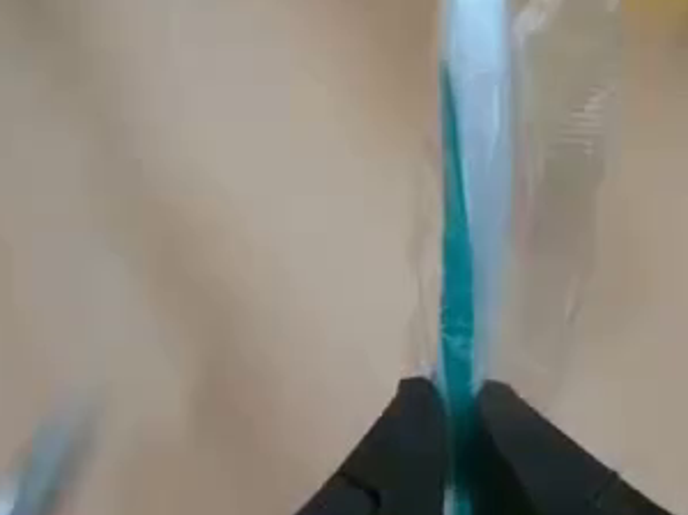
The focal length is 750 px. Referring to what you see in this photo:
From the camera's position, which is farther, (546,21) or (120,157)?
(120,157)

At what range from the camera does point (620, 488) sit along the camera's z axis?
7.0cm

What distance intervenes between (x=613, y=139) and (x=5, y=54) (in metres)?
0.24

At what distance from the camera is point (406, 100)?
0.27 m

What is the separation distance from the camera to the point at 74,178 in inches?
11.31

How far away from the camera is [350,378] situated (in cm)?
24.2

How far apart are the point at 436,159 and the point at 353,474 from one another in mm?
193

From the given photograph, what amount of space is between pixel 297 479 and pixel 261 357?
0.137 ft

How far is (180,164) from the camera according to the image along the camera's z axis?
0.28 m

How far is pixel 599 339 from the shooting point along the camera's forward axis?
0.747 feet

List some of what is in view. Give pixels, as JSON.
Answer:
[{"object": "wrapped toothbrush", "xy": [465, 164]}]

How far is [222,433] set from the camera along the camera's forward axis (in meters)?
0.25

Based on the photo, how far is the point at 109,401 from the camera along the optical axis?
0.848ft

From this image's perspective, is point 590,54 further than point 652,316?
Yes

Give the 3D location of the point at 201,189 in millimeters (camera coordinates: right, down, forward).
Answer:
(-51, -24, 274)

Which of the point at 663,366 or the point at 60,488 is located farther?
the point at 60,488

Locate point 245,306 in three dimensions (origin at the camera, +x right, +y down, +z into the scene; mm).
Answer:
(-33, 17, 257)
